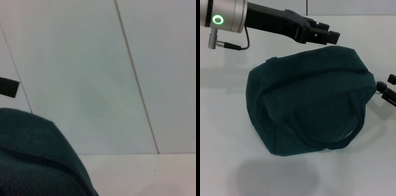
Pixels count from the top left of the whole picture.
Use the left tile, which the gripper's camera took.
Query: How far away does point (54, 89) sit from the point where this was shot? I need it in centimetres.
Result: 64.9 centimeters
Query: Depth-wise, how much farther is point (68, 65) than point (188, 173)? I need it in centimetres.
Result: 15.7 centimeters
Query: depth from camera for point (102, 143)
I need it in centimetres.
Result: 60.7 centimeters
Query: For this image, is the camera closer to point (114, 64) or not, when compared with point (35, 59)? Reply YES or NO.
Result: YES
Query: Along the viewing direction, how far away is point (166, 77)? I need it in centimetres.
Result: 45.6 centimeters
